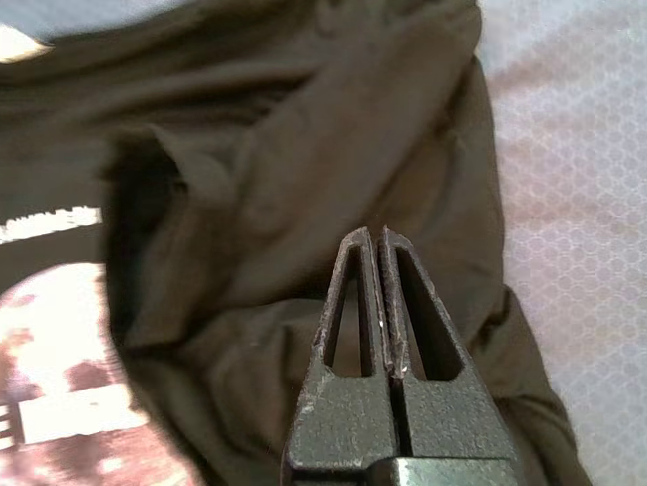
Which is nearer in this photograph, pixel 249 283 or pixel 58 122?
pixel 249 283

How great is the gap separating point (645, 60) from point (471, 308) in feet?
0.53

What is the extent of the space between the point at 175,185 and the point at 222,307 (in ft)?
0.20

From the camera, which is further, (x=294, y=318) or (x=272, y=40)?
(x=272, y=40)

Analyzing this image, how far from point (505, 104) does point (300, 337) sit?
148 mm

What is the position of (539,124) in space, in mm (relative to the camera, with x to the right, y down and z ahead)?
(105, -58, 207)

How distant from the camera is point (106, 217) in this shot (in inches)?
7.85

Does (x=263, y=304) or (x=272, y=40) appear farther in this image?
(x=272, y=40)

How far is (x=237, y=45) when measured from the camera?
20.7 cm

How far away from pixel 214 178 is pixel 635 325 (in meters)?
0.20

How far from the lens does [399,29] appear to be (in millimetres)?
183

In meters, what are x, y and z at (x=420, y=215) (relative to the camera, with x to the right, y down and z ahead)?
(0.040, -0.011, 0.180)

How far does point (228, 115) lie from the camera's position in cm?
20.7

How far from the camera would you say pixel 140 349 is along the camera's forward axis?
19.2 cm

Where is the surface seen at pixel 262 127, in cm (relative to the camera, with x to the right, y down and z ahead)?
(-2.8, -5.3, 20.0)

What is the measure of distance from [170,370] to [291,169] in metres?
0.10

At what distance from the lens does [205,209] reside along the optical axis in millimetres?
171

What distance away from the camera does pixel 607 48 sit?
8.28 inches

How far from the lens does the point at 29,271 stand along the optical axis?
7.85 inches

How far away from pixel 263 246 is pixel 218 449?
88 mm

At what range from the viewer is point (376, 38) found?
192mm
